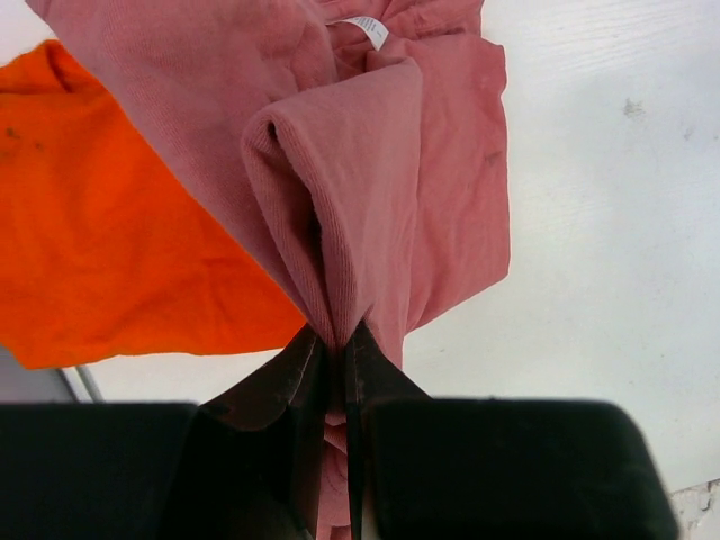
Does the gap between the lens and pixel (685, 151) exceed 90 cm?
no

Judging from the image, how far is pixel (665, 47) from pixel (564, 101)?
9 cm

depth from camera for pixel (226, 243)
33 cm

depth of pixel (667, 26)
33 cm

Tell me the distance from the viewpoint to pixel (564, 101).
34 cm

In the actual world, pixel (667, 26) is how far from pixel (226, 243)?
37 cm

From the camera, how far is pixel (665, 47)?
34 cm

